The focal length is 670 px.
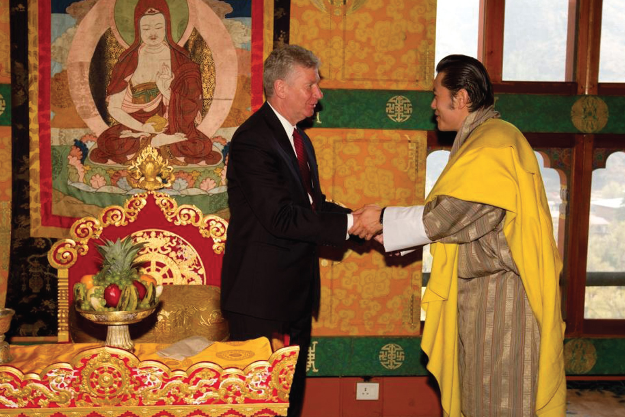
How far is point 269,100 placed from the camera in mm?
3154

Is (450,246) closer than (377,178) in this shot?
Yes

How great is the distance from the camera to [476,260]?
2705 millimetres

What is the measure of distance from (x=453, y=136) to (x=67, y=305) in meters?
2.50

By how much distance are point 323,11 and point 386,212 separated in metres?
1.50

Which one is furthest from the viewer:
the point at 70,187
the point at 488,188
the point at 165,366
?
the point at 70,187

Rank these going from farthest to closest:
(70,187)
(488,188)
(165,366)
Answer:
(70,187)
(488,188)
(165,366)

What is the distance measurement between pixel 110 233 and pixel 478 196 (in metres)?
1.90

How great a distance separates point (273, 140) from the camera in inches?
118

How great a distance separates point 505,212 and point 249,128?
1.17 m

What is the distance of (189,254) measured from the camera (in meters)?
3.53

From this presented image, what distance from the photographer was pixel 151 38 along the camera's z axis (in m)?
3.89

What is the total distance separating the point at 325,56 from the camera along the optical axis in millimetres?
3989

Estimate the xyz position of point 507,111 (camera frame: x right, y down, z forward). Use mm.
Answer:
(1233, -614, 4254)

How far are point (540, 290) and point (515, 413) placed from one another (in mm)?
500

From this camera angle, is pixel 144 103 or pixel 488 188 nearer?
pixel 488 188

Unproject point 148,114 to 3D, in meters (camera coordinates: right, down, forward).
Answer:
(-0.95, -0.55, 3.90)

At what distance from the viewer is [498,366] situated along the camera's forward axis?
2.64 m

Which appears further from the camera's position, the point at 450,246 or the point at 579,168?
the point at 579,168

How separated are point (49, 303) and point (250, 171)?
5.79 feet

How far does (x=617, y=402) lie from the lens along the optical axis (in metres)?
4.35

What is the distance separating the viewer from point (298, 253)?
300 cm

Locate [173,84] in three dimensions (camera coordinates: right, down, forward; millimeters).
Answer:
(-809, -719, 3913)
